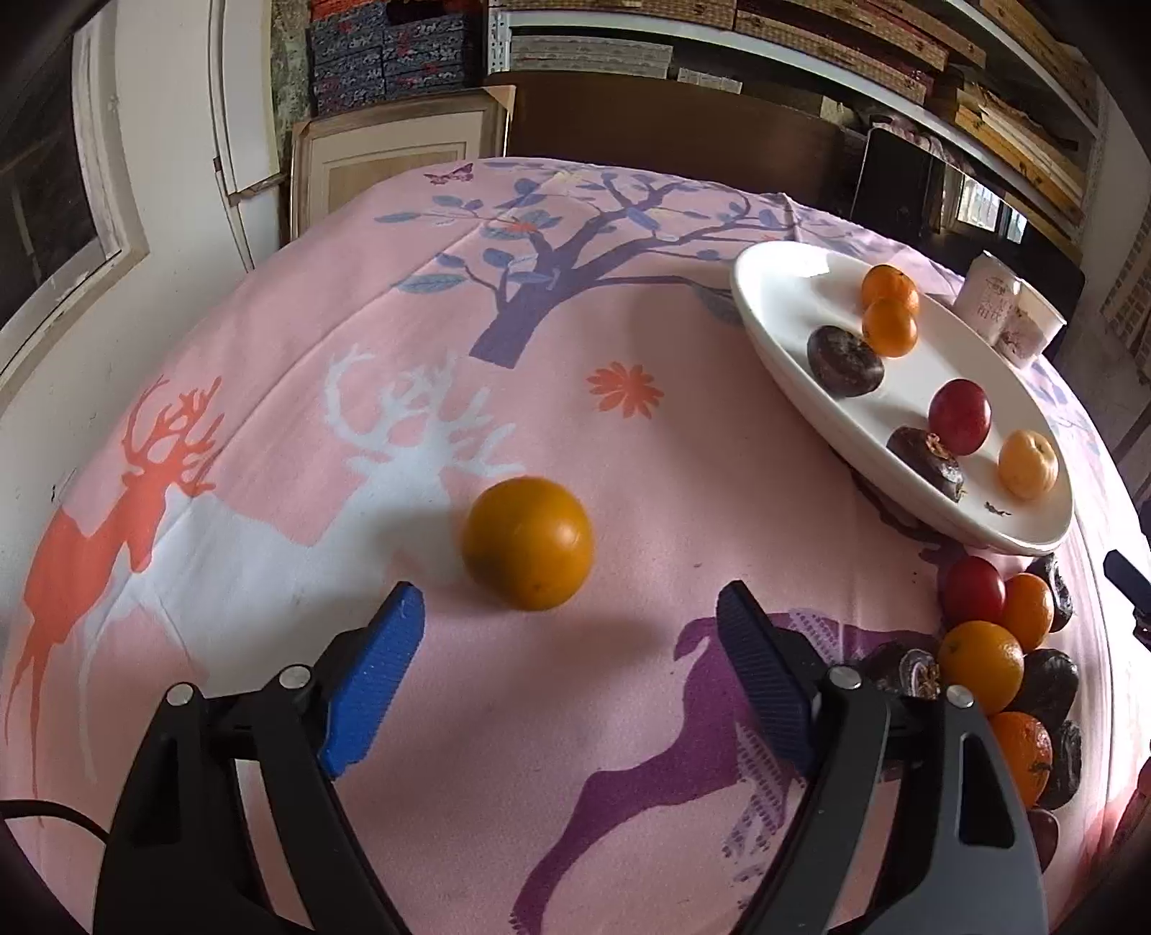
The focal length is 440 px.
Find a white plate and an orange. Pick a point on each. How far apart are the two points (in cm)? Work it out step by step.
White plate: pixel (789, 287), depth: about 24.0 cm
Orange: pixel (529, 546), depth: about 10.1 cm
Offset across the image: about 20.2 cm
Depth offset = 24.0 - 10.1 = 13.9 cm
Straight-line distance = sqrt(offset across the image^2 + depth offset^2) = sqrt(20.2^2 + 13.9^2) = 24.5 cm
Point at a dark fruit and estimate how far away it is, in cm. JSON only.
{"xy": [845, 365], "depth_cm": 17.4}
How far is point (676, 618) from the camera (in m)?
0.126
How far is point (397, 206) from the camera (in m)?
0.330
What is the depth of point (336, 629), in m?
0.114
